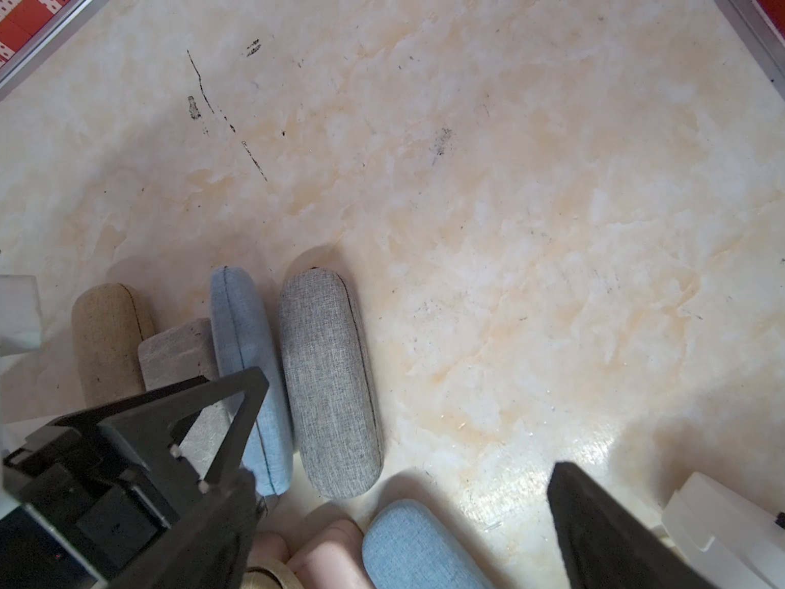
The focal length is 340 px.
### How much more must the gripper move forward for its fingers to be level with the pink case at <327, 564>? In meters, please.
0.08 m more.

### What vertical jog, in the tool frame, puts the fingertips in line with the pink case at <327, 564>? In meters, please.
The gripper should go 0.19 m down.

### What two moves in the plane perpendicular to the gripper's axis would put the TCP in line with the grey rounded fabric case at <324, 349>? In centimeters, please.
You'd move 6 cm left and 6 cm down.

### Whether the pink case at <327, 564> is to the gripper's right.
No.

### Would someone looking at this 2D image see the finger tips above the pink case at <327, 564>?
Yes.

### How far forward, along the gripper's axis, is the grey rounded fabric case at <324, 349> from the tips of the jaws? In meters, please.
Approximately 0.15 m.

